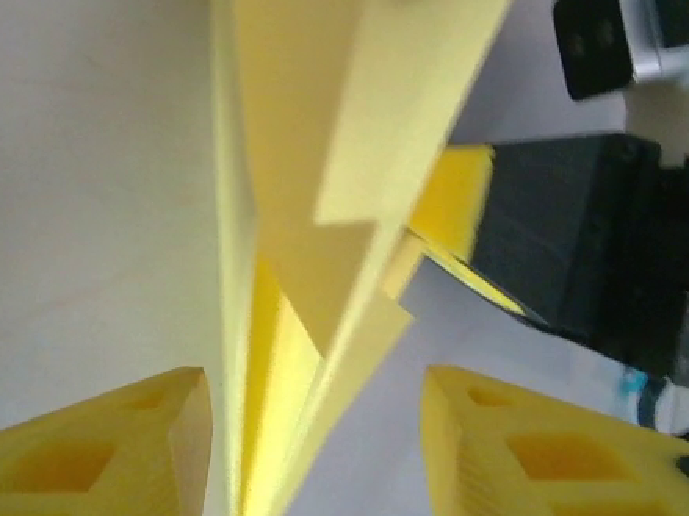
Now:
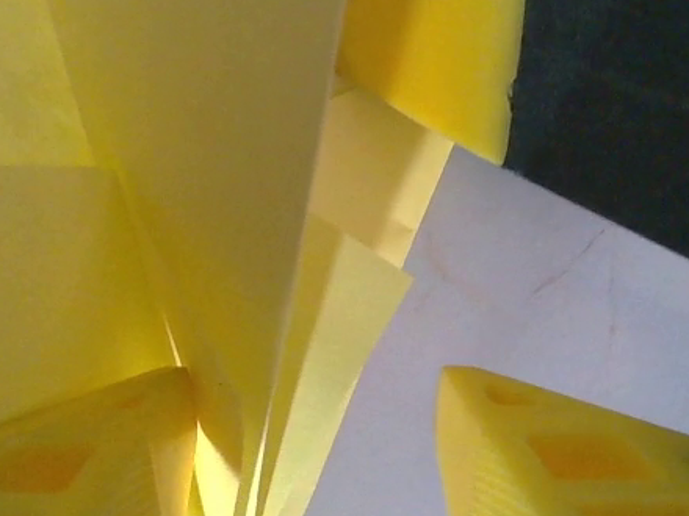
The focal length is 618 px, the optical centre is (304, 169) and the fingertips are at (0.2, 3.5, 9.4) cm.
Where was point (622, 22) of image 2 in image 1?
[528, 203]
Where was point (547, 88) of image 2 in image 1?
[493, 227]
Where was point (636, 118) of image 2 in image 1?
[530, 249]
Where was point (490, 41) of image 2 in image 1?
[473, 198]
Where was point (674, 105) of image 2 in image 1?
[546, 246]
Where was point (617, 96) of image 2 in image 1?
[523, 237]
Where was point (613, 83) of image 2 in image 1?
[521, 231]
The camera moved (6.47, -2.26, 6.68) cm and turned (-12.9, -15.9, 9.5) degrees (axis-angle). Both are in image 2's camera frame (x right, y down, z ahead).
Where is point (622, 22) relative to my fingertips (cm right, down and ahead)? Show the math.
Same point in image 1: (528, 203)
Lens distortion: small
With the camera's turn undone = (528, 203) rotated by (12.9, 15.9, -9.5) degrees = (748, -4)
Shift in x = 748 - 622 = 126 px
Pixels from centre = 748 - 304 = 444 px
Depth = (focal length · move right - pixels from centre · move ahead) / shift = (618 · 6.47 - 444 · 6.68) / 126 = (3998.46 - 2965.92) / 126 = 1032.54 / 126 = 8.2 cm
Right of the camera = (x - centre x) · depth / focal length = (622 - 304) · 8.2 / 618 = 4.2 cm
Down from the camera = (y - centre y) · depth / focal length = (22 - 169) · 8.2 / 618 = -2.0 cm
Offset = (right, down, depth) - fingertips = (4.2, -2.0, 8.2) - (0.2, 3.5, 9.4) = (4.0, -5.5, -1.2) cm
Between the fingers? no
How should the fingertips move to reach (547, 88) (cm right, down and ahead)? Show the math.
Same point in image 1: (493, 227)
Lens distortion: small
With the camera's turn undone = (493, 227) rotated by (12.9, 15.9, -9.5) degrees = (703, 32)
Shift in x = 703 - 547 = 156 px
Pixels from centre = 703 - 304 = 399 px
Depth = (focal length · move right - pixels from centre · move ahead) / shift = (618 · 6.47 - 399 · 6.68) / 156 = (3998.46 - 2665.32) / 156 = 1333.14 / 156 = 8.5 cm
Right of the camera = (x - centre x) · depth / focal length = (547 - 304) · 8.5 / 618 = 3.3 cm
Down from the camera = (y - centre y) · depth / focal length = (88 - 169) · 8.5 / 618 = -1.1 cm
Offset = (right, down, depth) - fingertips = (3.3, -1.1, 8.5) - (0.2, 3.5, 9.4) = (3.1, -4.6, -0.9) cm
Between the fingers? no
